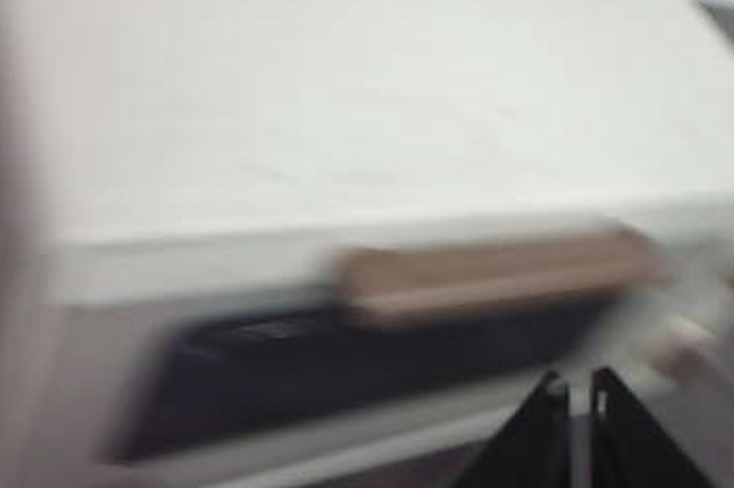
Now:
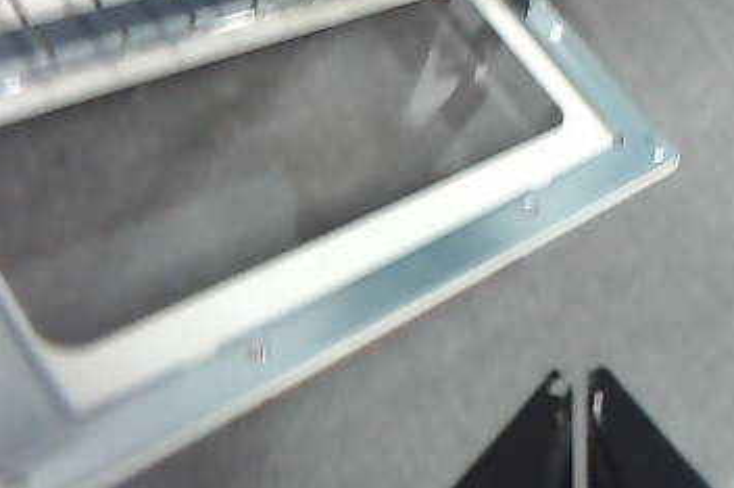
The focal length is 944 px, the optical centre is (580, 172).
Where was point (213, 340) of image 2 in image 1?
out of view
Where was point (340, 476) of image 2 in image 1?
out of view
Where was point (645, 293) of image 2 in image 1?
out of view
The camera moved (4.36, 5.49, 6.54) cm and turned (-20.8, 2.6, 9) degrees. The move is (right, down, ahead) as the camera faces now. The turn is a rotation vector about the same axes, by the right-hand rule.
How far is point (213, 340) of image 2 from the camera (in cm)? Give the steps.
Match in image 1: out of view, so can't triangulate
Depth ≈ 30.2 cm
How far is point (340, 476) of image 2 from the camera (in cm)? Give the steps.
Match in image 1: out of view, so can't triangulate
Depth ≈ 33.7 cm
